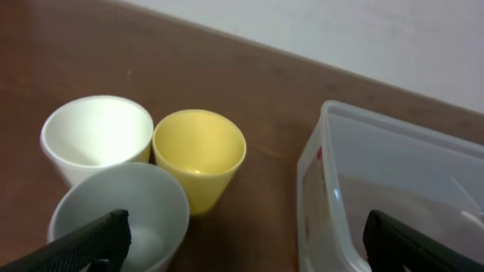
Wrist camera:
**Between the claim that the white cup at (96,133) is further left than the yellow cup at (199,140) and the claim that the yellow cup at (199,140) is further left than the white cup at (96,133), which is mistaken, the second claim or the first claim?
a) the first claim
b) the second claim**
b

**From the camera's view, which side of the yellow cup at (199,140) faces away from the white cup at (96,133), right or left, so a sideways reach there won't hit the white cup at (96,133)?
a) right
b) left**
a

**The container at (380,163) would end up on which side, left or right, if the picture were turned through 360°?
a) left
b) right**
b

